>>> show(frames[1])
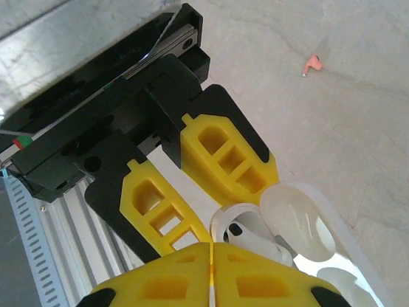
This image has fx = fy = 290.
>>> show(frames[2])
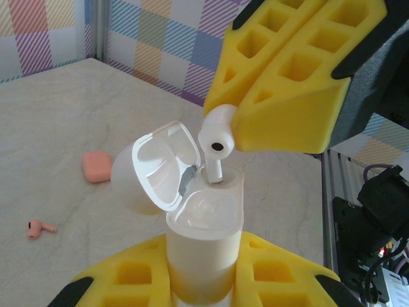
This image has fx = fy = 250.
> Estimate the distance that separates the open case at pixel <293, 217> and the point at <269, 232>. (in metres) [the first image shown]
0.010 meters
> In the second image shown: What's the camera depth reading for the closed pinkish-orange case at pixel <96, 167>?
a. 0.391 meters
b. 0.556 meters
a
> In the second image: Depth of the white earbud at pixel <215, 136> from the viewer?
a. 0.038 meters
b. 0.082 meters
b
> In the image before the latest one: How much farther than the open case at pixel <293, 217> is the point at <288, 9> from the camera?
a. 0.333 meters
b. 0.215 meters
a
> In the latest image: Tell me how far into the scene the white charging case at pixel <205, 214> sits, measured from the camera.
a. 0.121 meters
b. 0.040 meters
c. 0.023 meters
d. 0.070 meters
d
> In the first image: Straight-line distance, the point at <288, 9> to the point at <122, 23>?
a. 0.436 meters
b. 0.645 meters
a
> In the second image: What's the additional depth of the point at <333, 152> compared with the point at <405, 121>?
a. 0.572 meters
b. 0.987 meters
a
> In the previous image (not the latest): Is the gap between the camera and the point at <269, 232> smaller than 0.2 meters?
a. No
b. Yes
b
